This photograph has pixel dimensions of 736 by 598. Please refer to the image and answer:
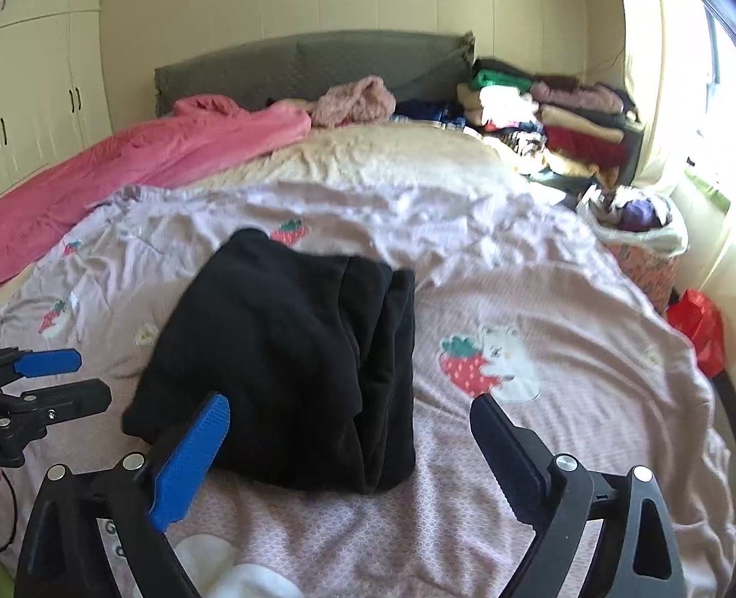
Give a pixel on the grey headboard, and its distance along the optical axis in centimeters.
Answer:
[302, 63], 150.3 centimeters

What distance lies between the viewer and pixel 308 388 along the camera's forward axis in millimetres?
171

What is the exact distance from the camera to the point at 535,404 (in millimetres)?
215

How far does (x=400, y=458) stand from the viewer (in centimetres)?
17.1

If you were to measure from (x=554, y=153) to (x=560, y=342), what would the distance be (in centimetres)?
140.6

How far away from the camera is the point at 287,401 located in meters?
0.170

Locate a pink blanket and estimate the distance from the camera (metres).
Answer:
(138, 154), 0.675 metres

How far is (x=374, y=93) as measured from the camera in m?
1.367

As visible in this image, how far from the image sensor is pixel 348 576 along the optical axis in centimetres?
12.5

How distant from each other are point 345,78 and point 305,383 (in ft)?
6.389

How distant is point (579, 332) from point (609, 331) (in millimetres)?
50

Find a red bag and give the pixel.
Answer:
(699,323)

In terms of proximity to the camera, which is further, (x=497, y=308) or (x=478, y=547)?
(x=497, y=308)

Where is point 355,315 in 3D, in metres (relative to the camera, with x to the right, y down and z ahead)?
(-0.009, 0.012, 0.227)

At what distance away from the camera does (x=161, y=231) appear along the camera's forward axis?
1.410 feet

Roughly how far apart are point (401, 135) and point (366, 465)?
4.013 ft

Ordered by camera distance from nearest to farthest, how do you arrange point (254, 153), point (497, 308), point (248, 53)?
point (497, 308) → point (254, 153) → point (248, 53)

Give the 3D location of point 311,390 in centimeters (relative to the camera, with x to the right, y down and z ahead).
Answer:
(-3.2, 5.1, 17.0)

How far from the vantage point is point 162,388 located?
163 mm

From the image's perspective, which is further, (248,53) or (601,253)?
(248,53)
